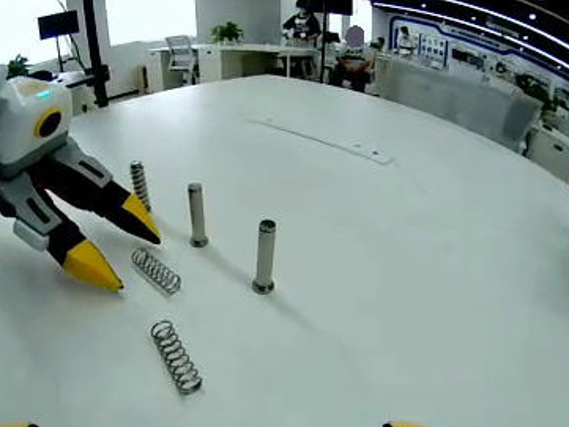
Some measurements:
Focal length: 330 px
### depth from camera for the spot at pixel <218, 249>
Depth: 290 millimeters.

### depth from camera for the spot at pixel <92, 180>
Depth: 243 millimeters.

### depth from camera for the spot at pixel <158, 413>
Depth: 152 millimeters.

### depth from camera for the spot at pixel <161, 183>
Depth: 393 millimeters.

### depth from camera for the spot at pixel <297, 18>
Depth: 3865 millimeters.

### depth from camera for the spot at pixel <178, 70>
Depth: 4067 millimeters.

